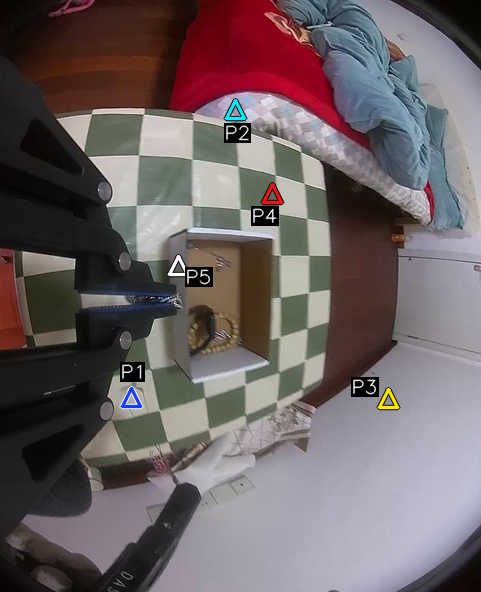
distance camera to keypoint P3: 1114 mm
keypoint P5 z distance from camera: 262 mm
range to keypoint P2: 325 mm
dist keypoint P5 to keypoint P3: 1562 mm
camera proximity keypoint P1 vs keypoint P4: keypoint P1
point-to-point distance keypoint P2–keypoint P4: 193 mm
